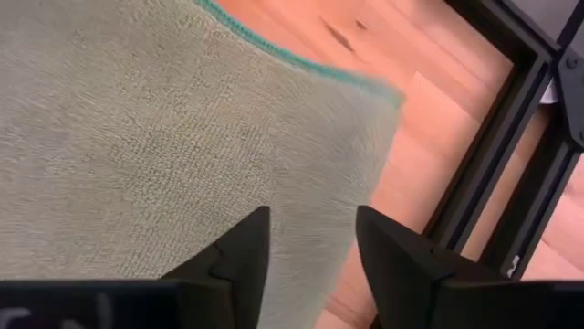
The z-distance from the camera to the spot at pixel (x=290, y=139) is 19.7 cm.
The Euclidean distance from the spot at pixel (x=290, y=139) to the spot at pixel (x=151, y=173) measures 8.9 cm.
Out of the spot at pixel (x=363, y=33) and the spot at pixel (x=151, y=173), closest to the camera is the spot at pixel (x=151, y=173).
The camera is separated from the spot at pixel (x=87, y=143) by 16.9 cm.
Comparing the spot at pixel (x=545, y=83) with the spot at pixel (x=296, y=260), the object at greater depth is the spot at pixel (x=545, y=83).
